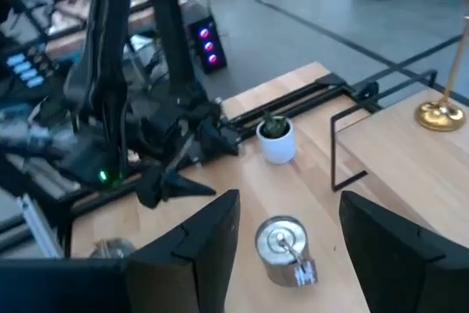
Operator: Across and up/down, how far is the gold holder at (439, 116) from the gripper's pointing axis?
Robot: 0.242 meters to the right, then 0.037 meters down
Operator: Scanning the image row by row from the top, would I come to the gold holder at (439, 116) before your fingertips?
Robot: Yes
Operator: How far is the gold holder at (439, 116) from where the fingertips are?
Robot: Roughly 0.392 meters
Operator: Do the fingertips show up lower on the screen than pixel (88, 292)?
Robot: No
